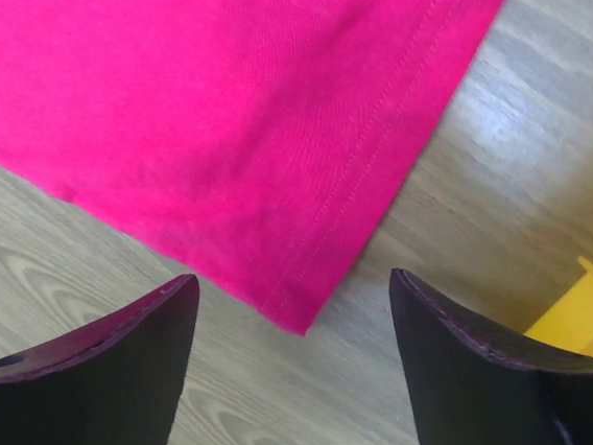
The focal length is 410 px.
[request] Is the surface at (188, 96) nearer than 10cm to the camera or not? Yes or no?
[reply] no
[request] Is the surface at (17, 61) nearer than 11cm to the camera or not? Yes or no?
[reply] no
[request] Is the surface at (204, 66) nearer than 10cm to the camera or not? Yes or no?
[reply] no
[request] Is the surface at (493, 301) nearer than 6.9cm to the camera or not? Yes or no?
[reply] no
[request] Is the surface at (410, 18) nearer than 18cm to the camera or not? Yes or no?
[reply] yes
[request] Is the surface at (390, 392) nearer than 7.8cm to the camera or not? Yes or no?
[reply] no
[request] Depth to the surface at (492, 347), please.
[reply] 8cm
